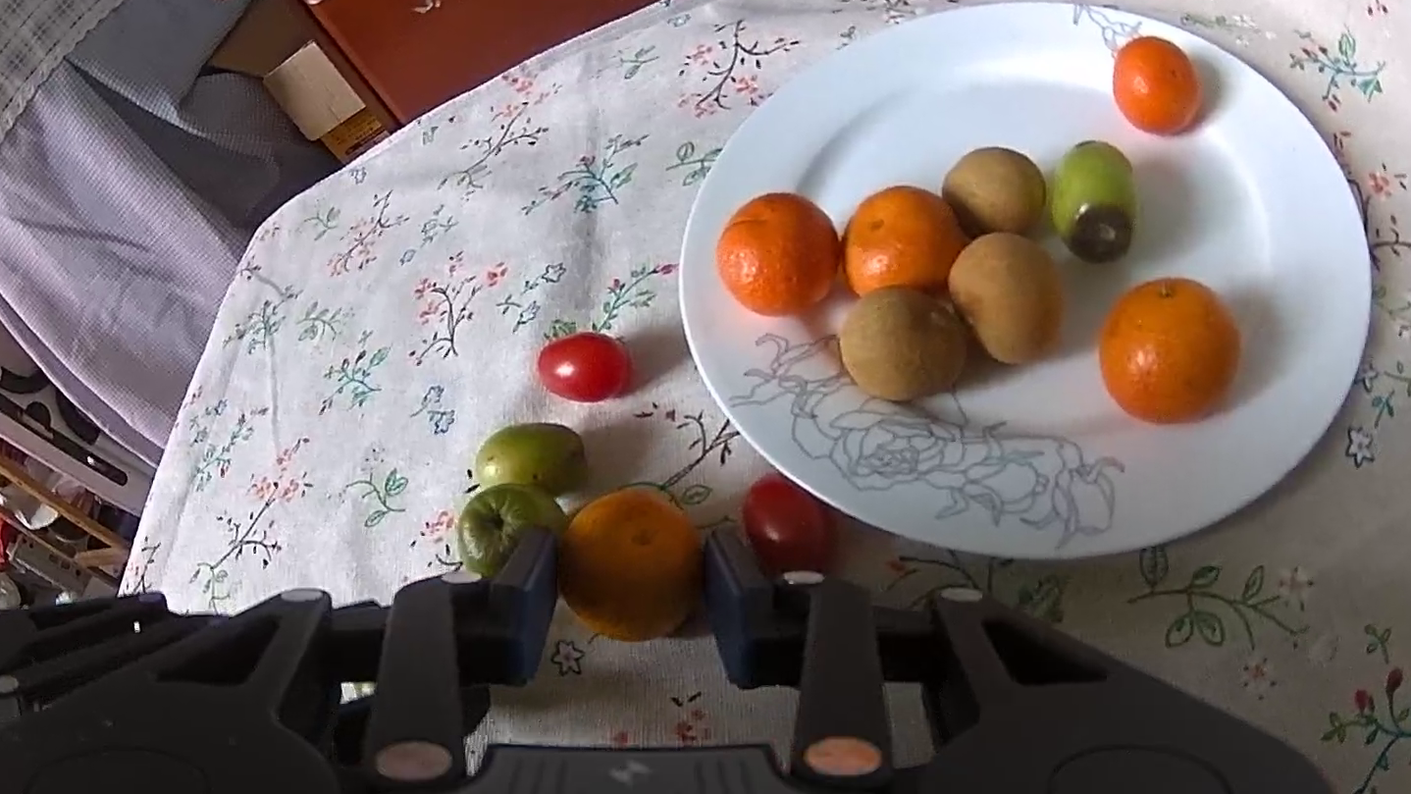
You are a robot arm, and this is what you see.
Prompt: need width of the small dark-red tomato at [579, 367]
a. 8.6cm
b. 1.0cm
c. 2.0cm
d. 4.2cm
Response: c.

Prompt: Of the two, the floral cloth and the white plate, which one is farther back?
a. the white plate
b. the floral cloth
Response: b.

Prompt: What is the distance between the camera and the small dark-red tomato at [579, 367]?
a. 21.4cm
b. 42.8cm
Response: a.

